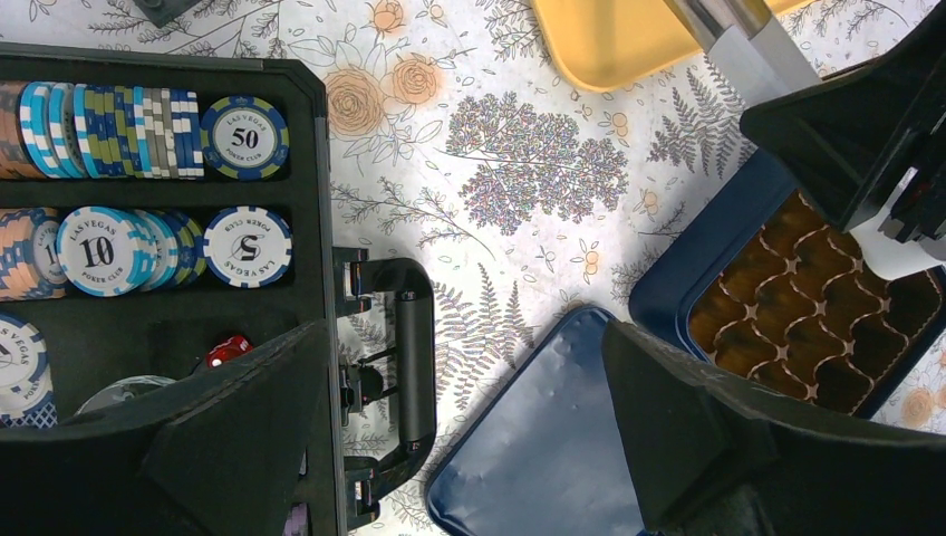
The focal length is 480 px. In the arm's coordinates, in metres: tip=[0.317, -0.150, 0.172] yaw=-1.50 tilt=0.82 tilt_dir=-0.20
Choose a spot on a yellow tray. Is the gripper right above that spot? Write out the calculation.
Yellow tray: at (616, 39)
Going straight down, the gripper lands at: (407, 284)
Error right in the picture: about 0.143 m
Error up in the picture: about 0.159 m
Picture right, in the arm's axes = (cos(yaw), sin(yaw)) = (cos(-1.50), sin(-1.50)) = (0.071, -0.997)
Picture up, in the arm's axes = (-sin(yaw), cos(yaw)) = (0.997, 0.071)
Move = error right * picture right + error up * picture up = 0.143 * (0.071, -0.997) + 0.159 * (0.997, 0.071) = (0.169, -0.131) m
Goal = tip + move = (0.317, -0.150) + (0.169, -0.131) = (0.486, -0.281) m
Length of the move = sqrt(0.169^2 + (-0.131)^2) = 0.214 m
Lined up (within 0.02 m)? 0.214 >= 0.02, so no
